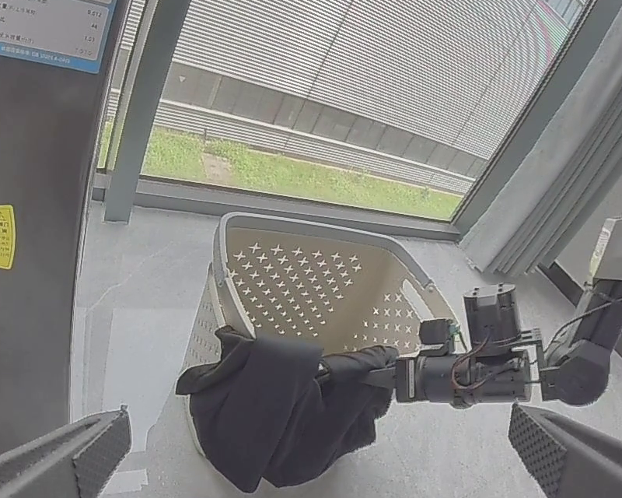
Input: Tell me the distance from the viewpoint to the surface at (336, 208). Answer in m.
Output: 1.46 m
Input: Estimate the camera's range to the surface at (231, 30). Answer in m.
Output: 0.88 m
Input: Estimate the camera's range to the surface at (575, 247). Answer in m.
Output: 1.85 m
